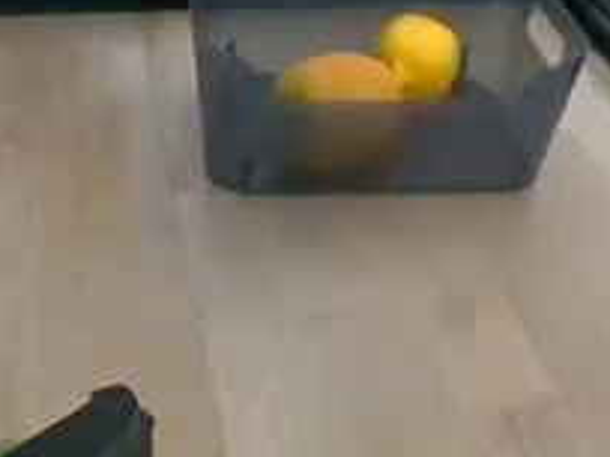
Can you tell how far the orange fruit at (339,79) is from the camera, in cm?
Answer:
48.7 cm
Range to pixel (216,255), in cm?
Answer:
45.7 cm
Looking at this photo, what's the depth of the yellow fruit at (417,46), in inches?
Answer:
20.8 in
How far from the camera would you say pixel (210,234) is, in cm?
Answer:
46.9 cm
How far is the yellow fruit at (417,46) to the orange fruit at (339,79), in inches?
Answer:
2.6 in
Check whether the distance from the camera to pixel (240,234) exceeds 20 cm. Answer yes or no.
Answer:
yes
